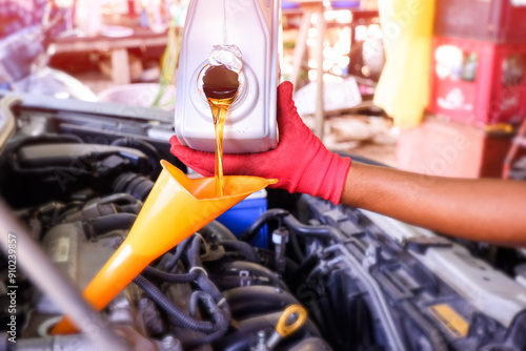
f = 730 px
longest dimension the orange funnel
Roughly is fine.
Answer:
Roughly 10 inches.
2.6 inches of clearance, enough for the red work glove? Reply YES or NO.
Answer:
NO.
What's the spatial distance between the orange funnel @ [163, 227] and the red work glove @ [284, 160]? Roughly is fine.
Answer:
Roughly 6 inches.
